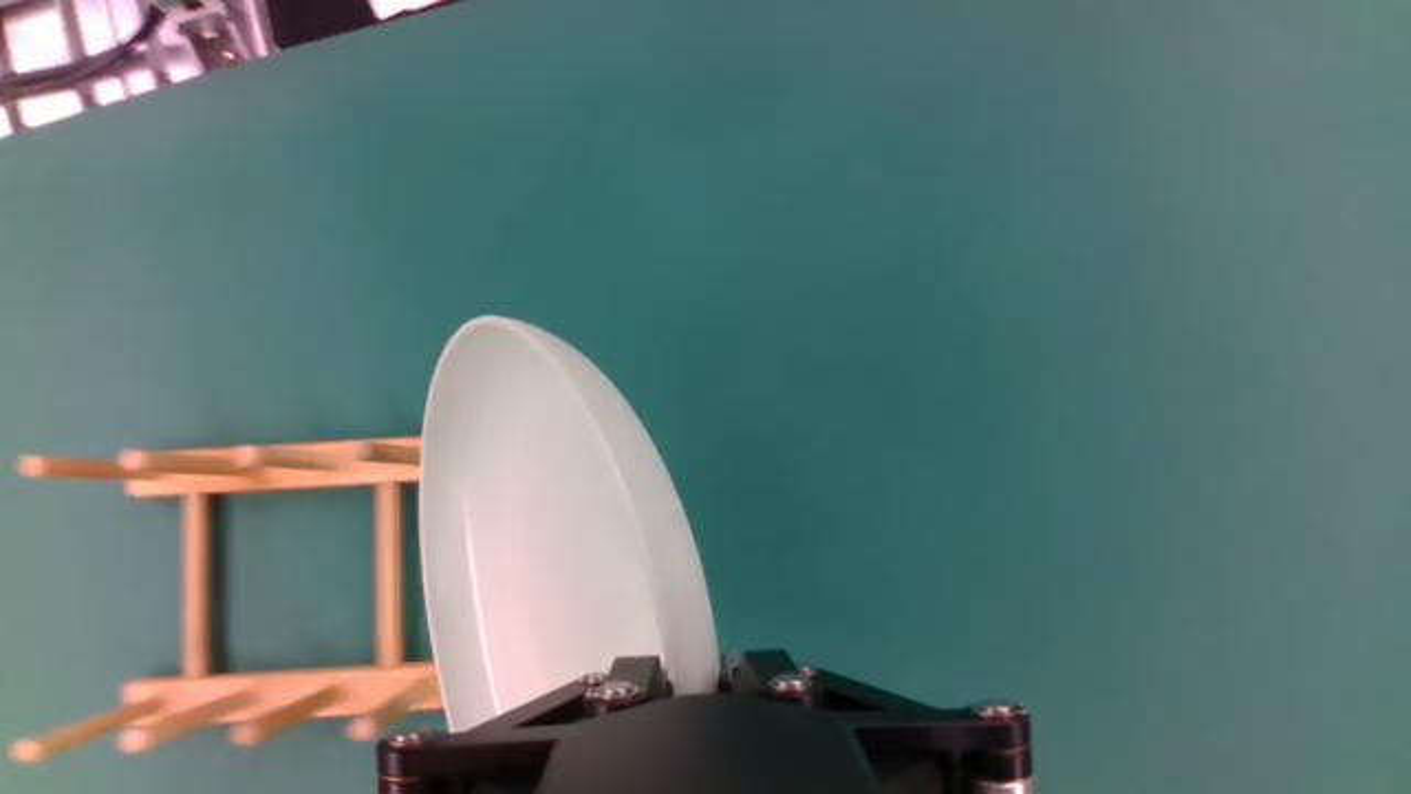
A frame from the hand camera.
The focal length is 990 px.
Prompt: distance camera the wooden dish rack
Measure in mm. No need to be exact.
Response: ~490 millimeters.

